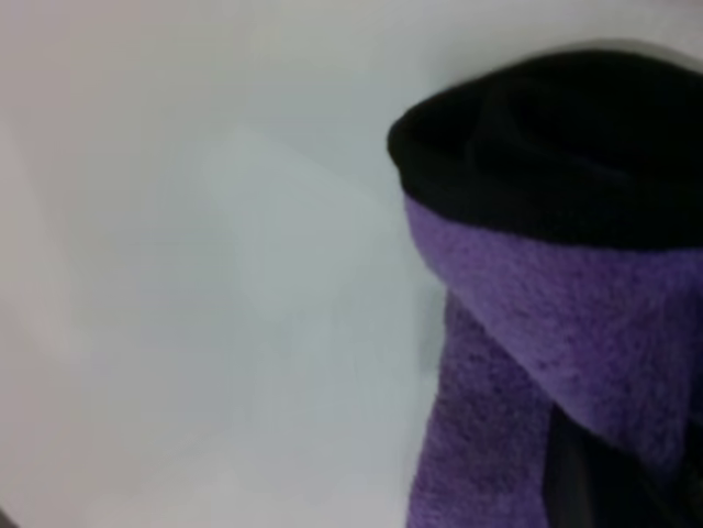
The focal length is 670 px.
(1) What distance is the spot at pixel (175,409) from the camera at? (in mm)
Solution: 202 mm
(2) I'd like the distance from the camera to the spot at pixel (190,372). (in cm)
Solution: 19.3 cm
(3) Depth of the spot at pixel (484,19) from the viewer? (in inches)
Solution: 5.0 in
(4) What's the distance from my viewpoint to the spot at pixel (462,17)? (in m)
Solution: 0.129 m
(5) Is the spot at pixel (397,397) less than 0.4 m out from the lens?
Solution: yep
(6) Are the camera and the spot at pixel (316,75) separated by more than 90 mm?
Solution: yep
